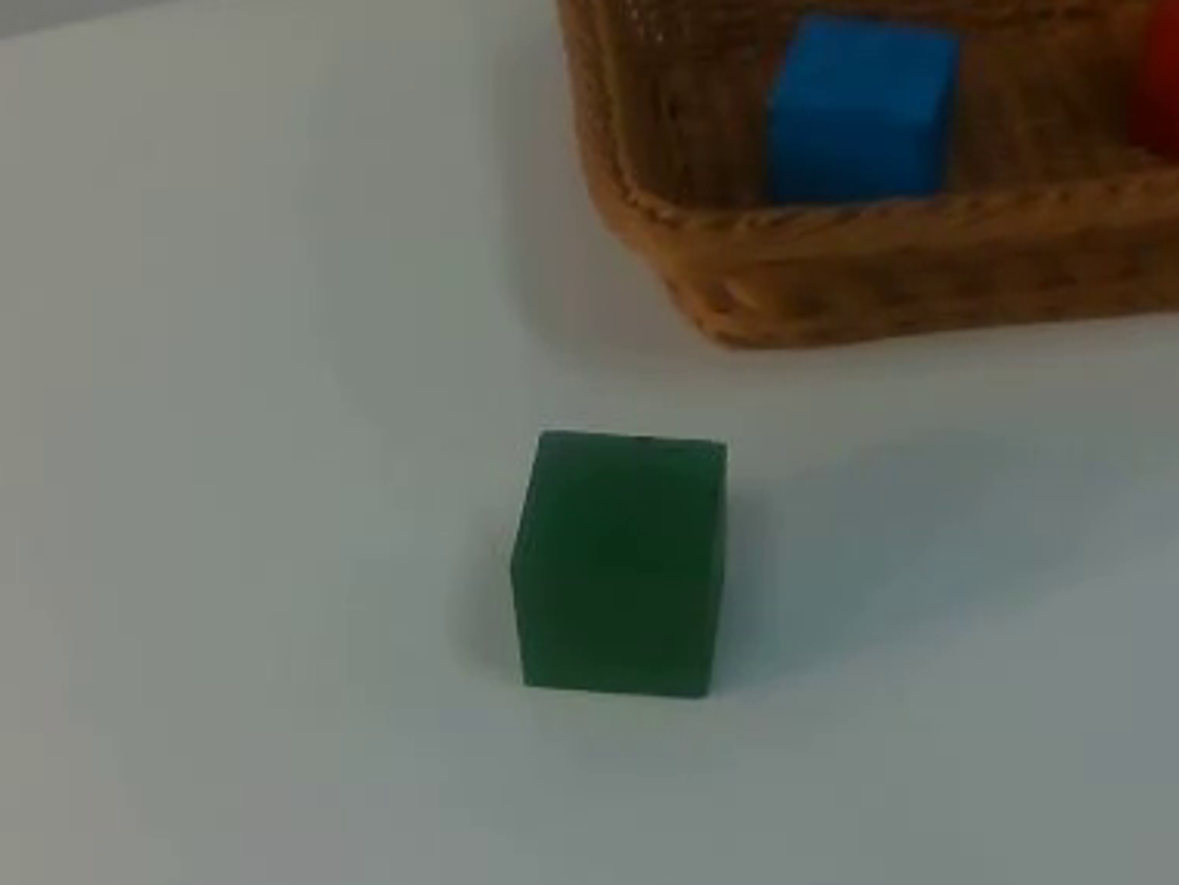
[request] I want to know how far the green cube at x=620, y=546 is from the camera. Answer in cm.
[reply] ~47.0 centimetres
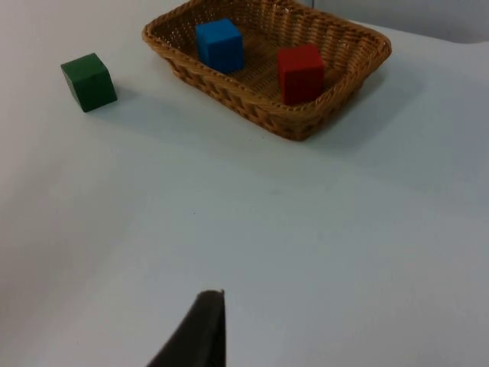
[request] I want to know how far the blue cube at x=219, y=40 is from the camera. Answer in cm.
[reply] ~60.5 centimetres
